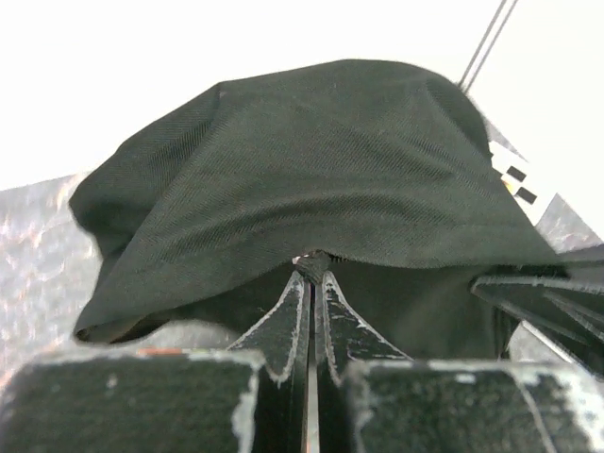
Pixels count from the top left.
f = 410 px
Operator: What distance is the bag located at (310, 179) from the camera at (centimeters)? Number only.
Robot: 13.2
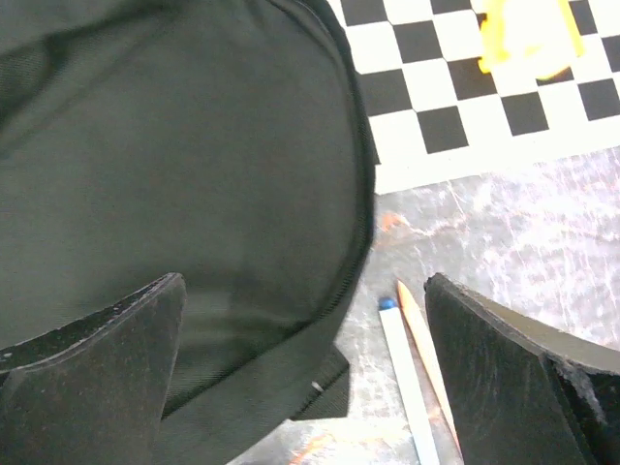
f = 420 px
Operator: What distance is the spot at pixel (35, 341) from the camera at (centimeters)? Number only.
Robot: 8.7
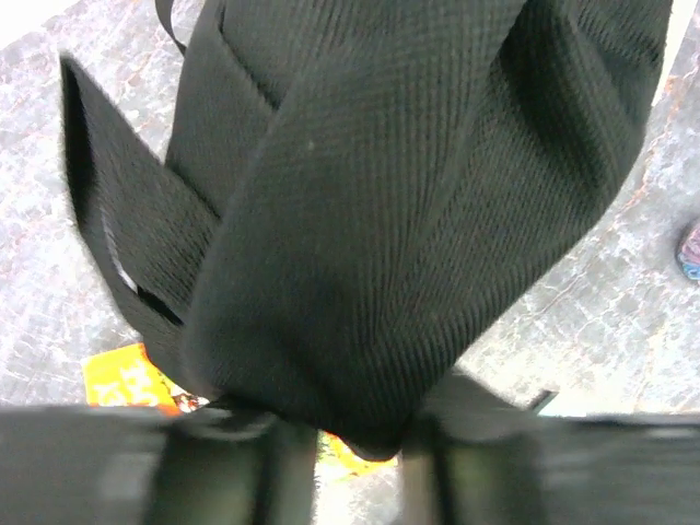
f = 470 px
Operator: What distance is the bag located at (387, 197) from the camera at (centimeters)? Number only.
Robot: 8.4
